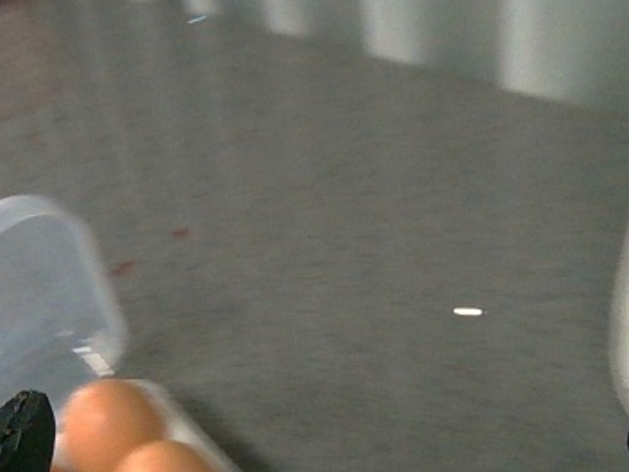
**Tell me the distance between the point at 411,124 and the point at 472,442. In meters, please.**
Roughly 0.301 m in a straight line.

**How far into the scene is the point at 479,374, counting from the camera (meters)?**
Somewhere near 0.340 m.

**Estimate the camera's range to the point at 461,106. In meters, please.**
I'd estimate 0.569 m.

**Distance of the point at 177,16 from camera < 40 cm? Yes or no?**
no

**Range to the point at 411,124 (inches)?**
The point at 411,124 sits about 21.8 in away.

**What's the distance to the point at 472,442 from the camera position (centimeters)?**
Depth: 31.0 cm.

